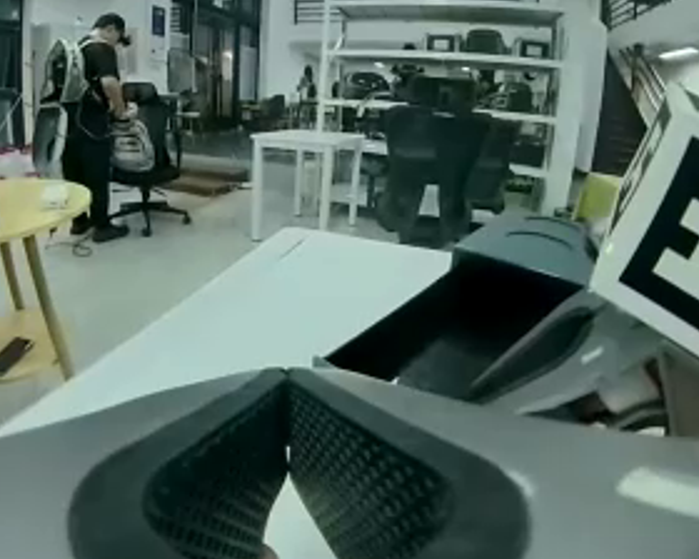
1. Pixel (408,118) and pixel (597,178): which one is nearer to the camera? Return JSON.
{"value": "pixel (408,118)"}
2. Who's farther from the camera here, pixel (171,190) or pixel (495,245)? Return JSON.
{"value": "pixel (171,190)"}
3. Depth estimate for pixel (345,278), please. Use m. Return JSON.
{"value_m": 0.49}
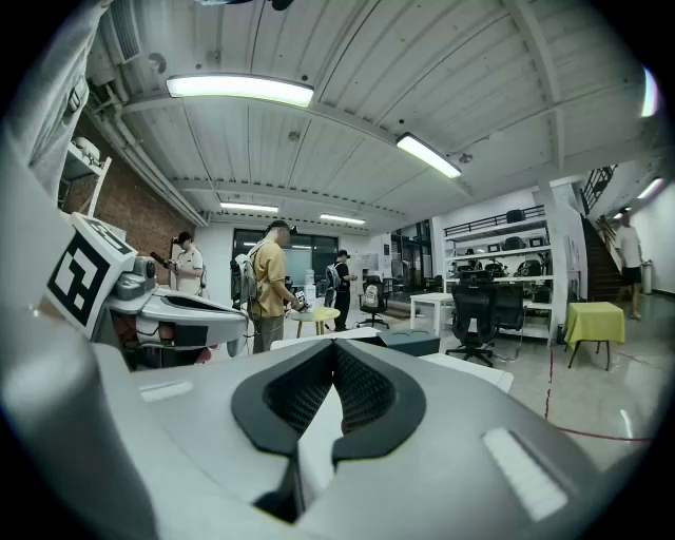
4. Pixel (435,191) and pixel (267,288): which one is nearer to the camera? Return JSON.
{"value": "pixel (267,288)"}
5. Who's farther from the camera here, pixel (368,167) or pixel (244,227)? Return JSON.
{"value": "pixel (244,227)"}
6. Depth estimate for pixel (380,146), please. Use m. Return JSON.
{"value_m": 1.88}
